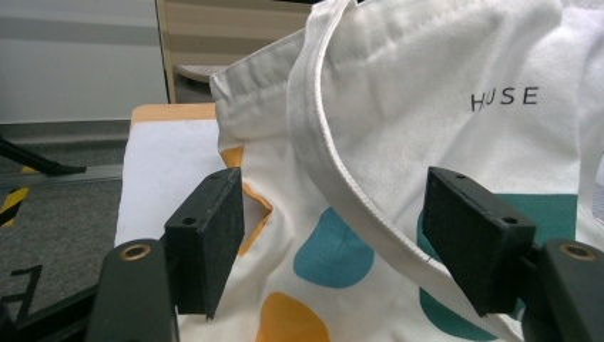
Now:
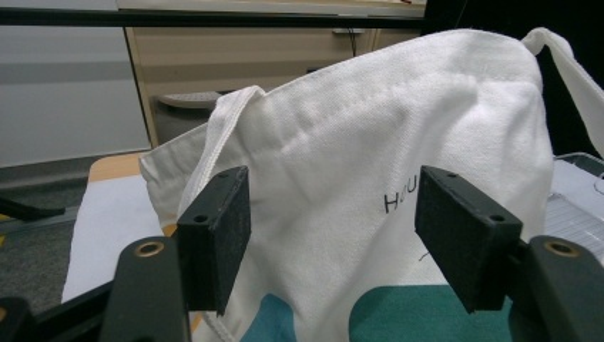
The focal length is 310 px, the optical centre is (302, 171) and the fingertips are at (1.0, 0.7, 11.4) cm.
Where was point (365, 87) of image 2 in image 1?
out of view
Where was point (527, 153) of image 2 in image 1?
[600, 80]
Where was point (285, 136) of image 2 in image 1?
[373, 45]
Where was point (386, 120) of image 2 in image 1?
[478, 27]
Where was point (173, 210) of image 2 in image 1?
[238, 130]
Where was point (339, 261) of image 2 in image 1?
[420, 158]
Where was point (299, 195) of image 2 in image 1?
[375, 108]
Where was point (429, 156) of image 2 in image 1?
[511, 69]
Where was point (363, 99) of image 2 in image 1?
[456, 9]
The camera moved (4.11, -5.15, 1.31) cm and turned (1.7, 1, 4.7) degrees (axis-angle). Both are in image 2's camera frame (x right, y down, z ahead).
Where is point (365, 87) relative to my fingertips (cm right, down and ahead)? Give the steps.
Same point in image 1: out of view, so can't triangulate
Estimated depth ~ 15.5 cm
Right of the camera = (x - centre x) * depth / focal length = (365 - 302) * 15.5 / 310 = 3.1 cm
Down from the camera = (y - centre y) * depth / focal length = (87 - 171) * 15.5 / 310 = -4.2 cm
Offset = (right, down, depth) - fingertips = (3.1, -4.2, 15.5) - (1.0, 0.7, 11.4) = (2.1, -4.9, 4.1) cm
If I closed now, would that point be between the fingertips? no
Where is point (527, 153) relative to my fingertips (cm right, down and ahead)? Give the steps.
Same point in image 1: (600, 80)
Lens distortion: small
With the camera's turn undone = (600, 80) rotated by (-1.7, -1, -4.7) degrees = (579, 68)
Parallax in y = 68 - 153 = -85 px
Pixels from centre = 68 - 171 = -103 px
Depth = (focal length * move down - pixels from centre * move ahead) / parallax = (310 * (-5.15) - (-103) * 1.31) / (-85) = (-1596.5 - (-134.93)) / (-85) = -1461.57 / (-85) = 17.2 cm
Right of the camera = (x - centre x) * depth / focal length = (527 - 302) * 17.2 / 310 = 12.5 cm
Down from the camera = (y - centre y) * depth / focal length = (153 - 171) * 17.2 / 310 = -1.0 cm
Offset = (right, down, depth) - fingertips = (12.5, -1.0, 17.2) - (1.0, 0.7, 11.4) = (11.5, -1.7, 5.8) cm
If I closed now, would that point be between the fingertips? no
